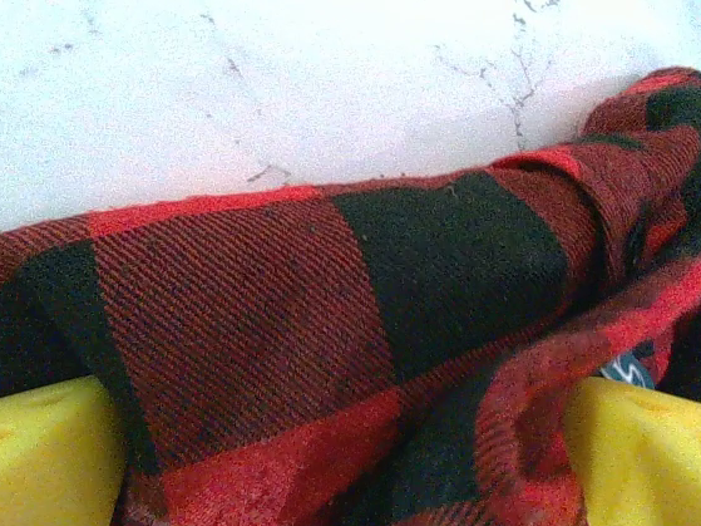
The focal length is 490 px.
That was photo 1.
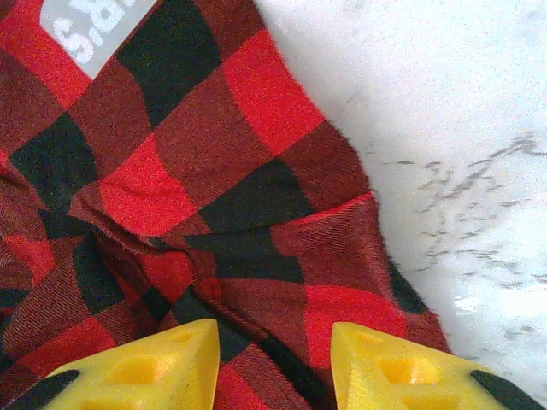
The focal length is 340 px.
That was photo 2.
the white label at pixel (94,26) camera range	135 millimeters
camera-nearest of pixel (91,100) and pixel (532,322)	Pixel (532,322)
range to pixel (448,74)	96 millimeters
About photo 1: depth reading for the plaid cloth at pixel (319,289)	83 millimeters
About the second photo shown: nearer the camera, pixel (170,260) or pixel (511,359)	Pixel (511,359)
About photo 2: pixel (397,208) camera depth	112 millimeters
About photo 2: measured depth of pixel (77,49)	138 millimeters
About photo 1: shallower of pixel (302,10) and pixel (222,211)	Pixel (222,211)
